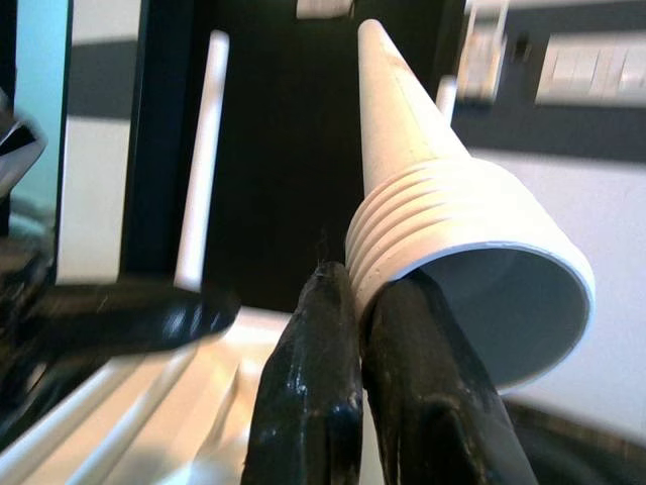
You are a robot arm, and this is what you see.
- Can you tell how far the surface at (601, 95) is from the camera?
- 0.510 metres
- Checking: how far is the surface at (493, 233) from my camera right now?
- 0.072 metres
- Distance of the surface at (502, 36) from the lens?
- 0.557 metres
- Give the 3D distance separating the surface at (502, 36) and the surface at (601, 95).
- 0.148 metres
